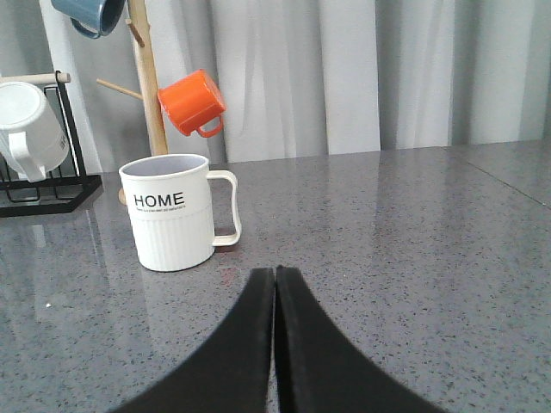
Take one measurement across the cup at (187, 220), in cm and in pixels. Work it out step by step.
Real size: about 11.8 cm
Endpoints: (173, 154), (197, 263)
Size in the image = sqrt((197 - 173)^2 + (263 - 154)^2) = 112 px
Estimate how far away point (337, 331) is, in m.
0.081
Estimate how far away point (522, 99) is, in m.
0.726
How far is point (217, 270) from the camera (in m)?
0.401
